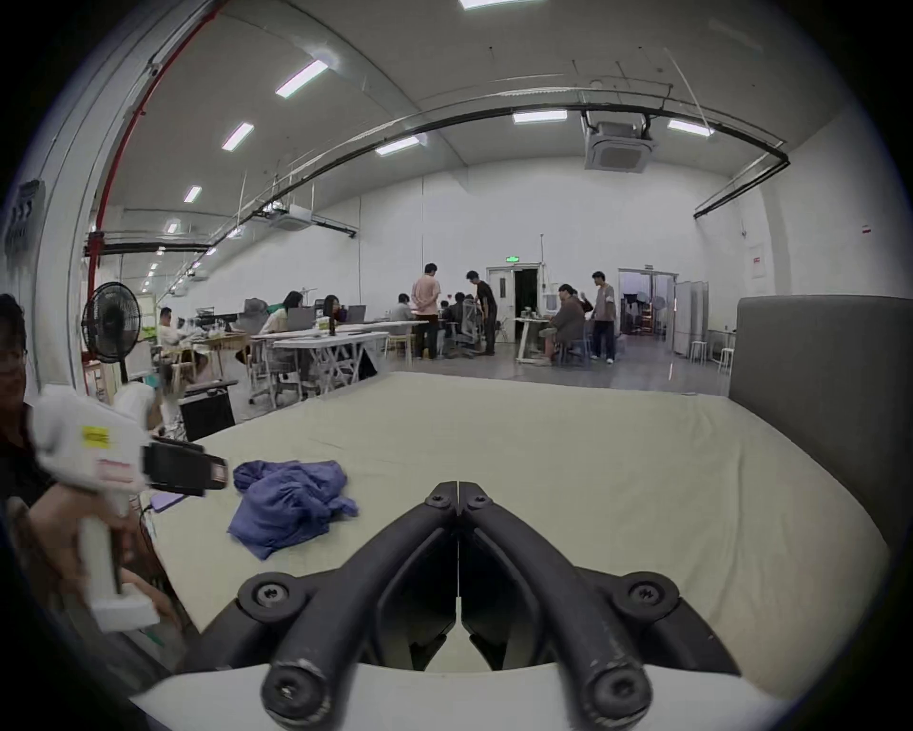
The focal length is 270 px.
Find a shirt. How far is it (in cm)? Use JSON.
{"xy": [426, 290], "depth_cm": 446.9}
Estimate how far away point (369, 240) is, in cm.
808.3
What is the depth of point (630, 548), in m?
0.314
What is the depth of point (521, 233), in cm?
653.3
